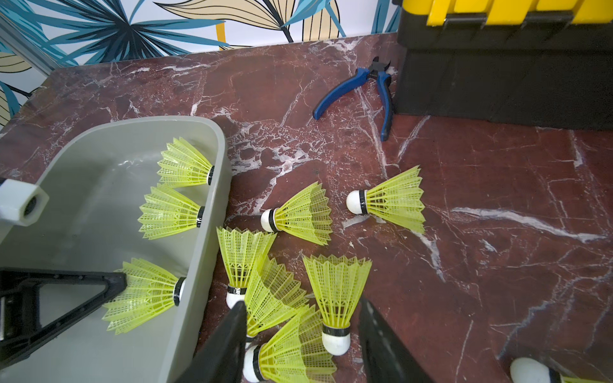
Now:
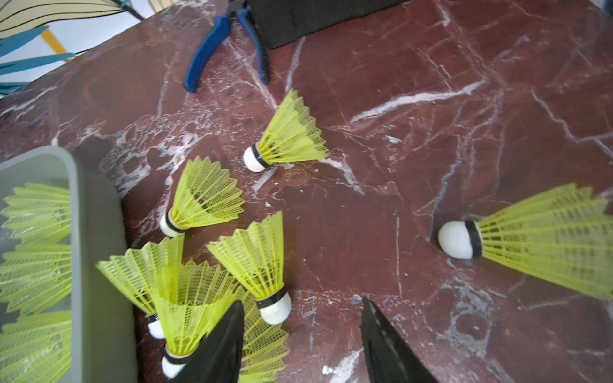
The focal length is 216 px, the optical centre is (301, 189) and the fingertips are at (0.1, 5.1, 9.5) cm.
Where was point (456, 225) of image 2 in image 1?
[538, 369]
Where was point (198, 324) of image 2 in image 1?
[266, 315]
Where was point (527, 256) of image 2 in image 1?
out of view
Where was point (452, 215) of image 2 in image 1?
[530, 349]
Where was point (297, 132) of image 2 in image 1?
[413, 205]
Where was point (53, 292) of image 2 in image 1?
[168, 230]
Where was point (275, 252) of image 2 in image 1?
[355, 294]
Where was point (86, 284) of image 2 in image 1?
[205, 242]
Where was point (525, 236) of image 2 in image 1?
out of view
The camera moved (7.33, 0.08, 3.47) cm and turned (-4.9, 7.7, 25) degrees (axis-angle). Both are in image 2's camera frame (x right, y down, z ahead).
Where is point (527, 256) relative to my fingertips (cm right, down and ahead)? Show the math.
Match in image 1: out of view, so can't triangulate
Depth ≈ 13.0 cm
Right of the camera ≈ 13.7 cm
Down from the camera ≈ 3.8 cm
From the fingertips = (right, down, depth) − fingertips = (13.7, 3.8, 13.0) − (0.1, 5.1, 9.5) = (13.6, -1.3, 3.5) cm
Between the fingers? no
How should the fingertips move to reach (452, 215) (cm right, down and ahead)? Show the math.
Match in image 1: (530, 349)
Lens distortion: small
With the camera's turn undone = (530, 349) rotated by (4.9, -7.7, -25) degrees = (503, 219)
Parallax in x = 503 − 452 = 51 px
Pixels from centre = 503 − 301 = 202 px
Depth = (focal length × move right − pixels from centre × move ahead) / parallax = (216 × 7.33 − 202 × 3.47) / 51 = (1583.28 − 700.94) / 51 = 882.34 / 51 = 17.3 cm
Right of the camera = (x − centre x) × depth / focal length = (452 − 301) × 17.3 / 216 = 12.1 cm
Down from the camera = (y − centre y) × depth / focal length = (215 − 189) × 17.3 / 216 = 2.1 cm
From the fingertips = (right, down, depth) − fingertips = (12.1, 2.1, 17.3) − (0.1, 5.1, 9.5) = (12.0, -3.0, 7.8) cm
Between the fingers? no
